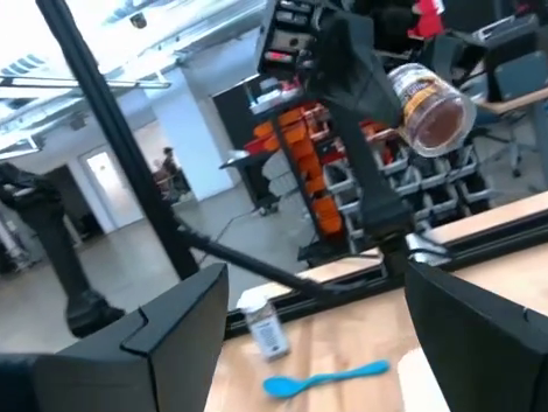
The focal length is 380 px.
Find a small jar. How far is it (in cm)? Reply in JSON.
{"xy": [438, 110], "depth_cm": 21.1}
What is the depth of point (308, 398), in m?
0.497
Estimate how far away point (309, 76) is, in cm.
26.8
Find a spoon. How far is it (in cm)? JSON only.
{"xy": [283, 386], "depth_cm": 52.2}
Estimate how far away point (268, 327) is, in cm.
58.6
